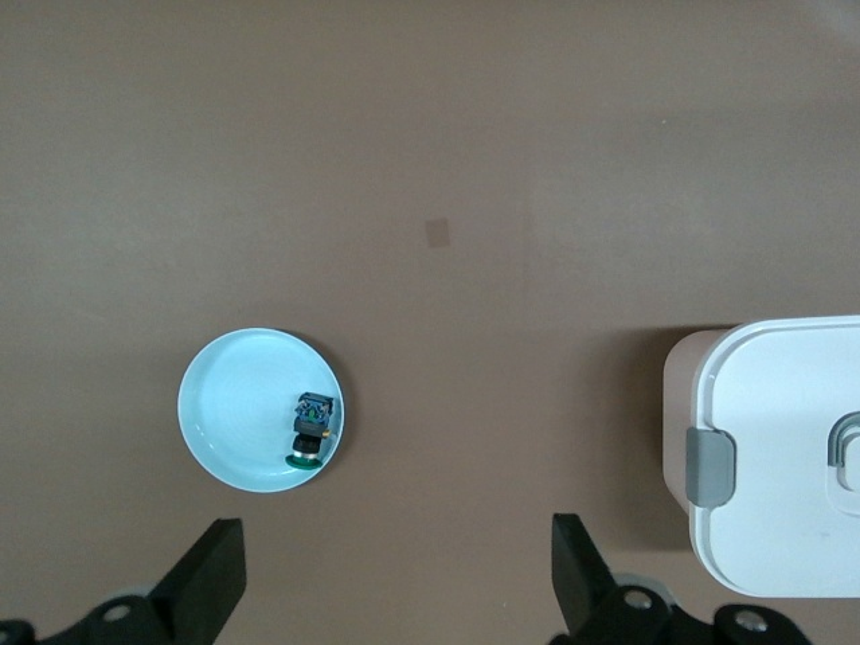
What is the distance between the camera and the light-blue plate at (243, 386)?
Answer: approximately 58.5 centimeters
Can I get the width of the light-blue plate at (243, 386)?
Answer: approximately 18.5 centimeters
